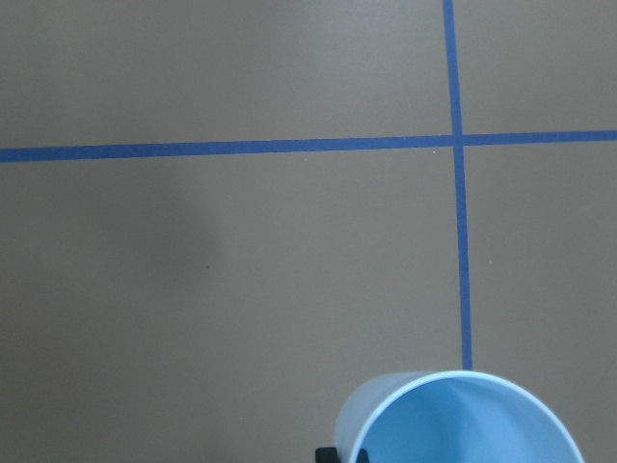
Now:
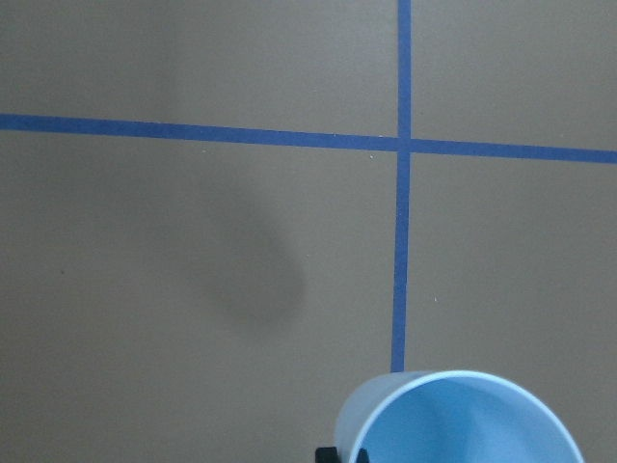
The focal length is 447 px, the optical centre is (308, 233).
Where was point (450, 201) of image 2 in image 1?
[492, 181]
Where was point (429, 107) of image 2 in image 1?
[474, 110]
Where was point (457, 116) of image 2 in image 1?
[495, 115]
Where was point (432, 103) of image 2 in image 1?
[476, 107]
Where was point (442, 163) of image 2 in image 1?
[486, 152]
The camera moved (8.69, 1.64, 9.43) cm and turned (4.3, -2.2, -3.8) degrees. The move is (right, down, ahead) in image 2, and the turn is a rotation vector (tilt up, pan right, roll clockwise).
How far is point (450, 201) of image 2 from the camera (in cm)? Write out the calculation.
Match in image 1: (492, 181)
Lens distortion: small
Corrected for the turn = (492, 181) rotated by (-4.3, 2.2, 3.8) degrees = (513, 227)
Parallax in x = 513 - 450 = 63 px
Pixels from centre = 513 - 308 = 205 px
Depth = (focal length × move right - pixels from centre × move ahead) / parallax = (447 × 8.69 - 205 × 9.43) / 63 = (3884.43 - 1933.15) / 63 = 1951.28 / 63 = 31.0 cm
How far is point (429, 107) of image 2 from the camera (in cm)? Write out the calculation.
Match in image 1: (474, 110)
Lens distortion: small
Corrected for the turn = (474, 110) rotated by (-4.3, 2.2, 3.8) degrees = (498, 156)
Parallax in x = 498 - 429 = 69 px
Pixels from centre = 498 - 308 = 190 px
Depth = (focal length × move right - pixels from centre × move ahead) / parallax = (447 × 8.69 - 190 × 9.43) / 69 = (3884.43 - 1791.7) / 69 = 2092.73 / 69 = 30.3 cm
